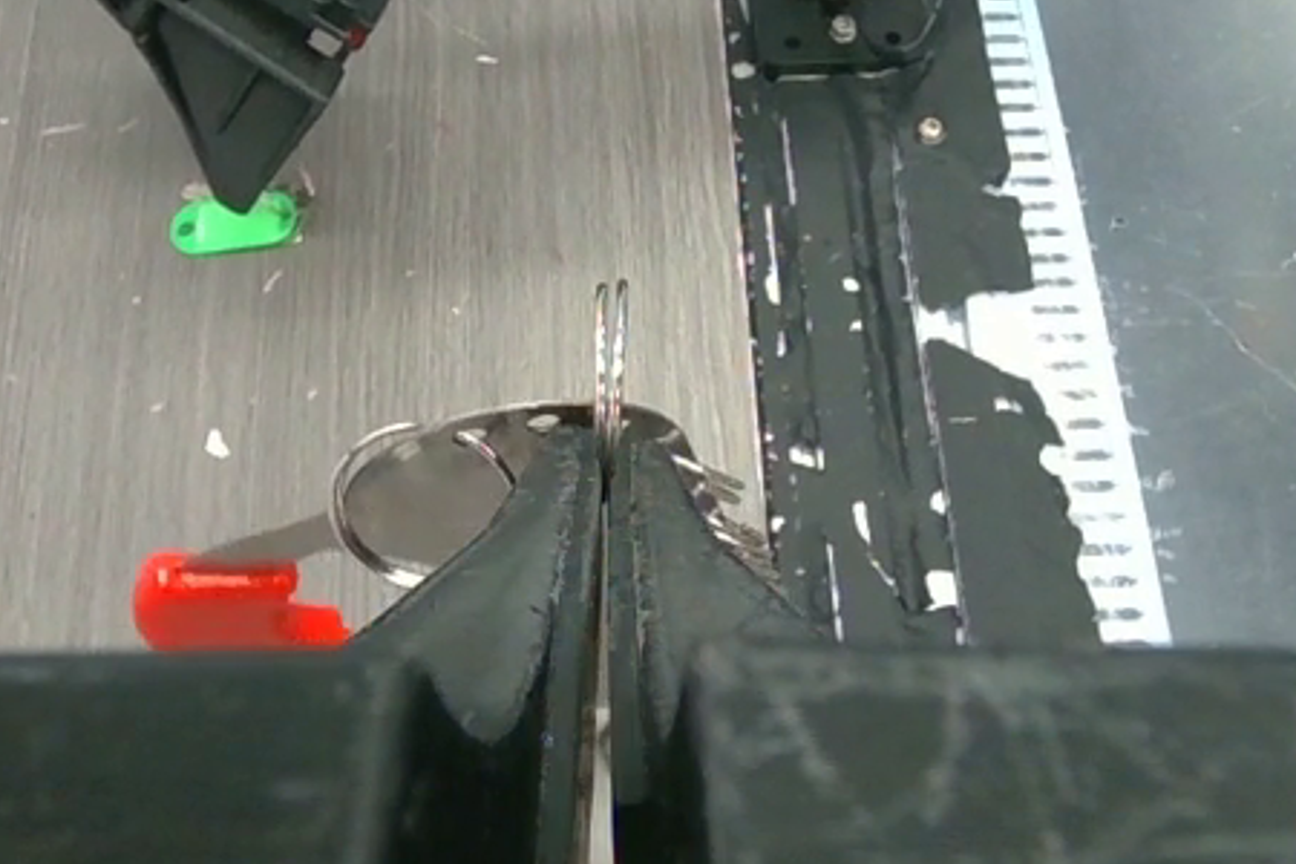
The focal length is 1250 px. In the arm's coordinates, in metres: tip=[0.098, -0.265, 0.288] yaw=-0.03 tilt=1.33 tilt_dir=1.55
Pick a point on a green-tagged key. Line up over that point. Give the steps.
Green-tagged key: pixel (217, 231)
Spot straight below the gripper: (642, 752)
Gap right in the image ≈ -0.159 m
Gap up in the image ≈ 0.186 m
Image right, in the arm's axes = (cos(yaw), sin(yaw)) = (cos(-0.03), sin(-0.03)) = (1.000, -0.030)
Image up, in the arm's axes = (-sin(yaw), cos(yaw)) = (0.030, 1.000)
Move = gap right × image right + gap up × image up = -0.159 × (1.000, -0.030) + 0.186 × (0.030, 1.000) = (-0.153, 0.191) m
New position = tip + move = (0.098, -0.265) + (-0.153, 0.191) = (-0.055, -0.074) m
Distance to move = √((-0.153)² + 0.191²) = 0.245 m
Lined up already (within 0.02 m)? 0.245 ≥ 0.02, so no
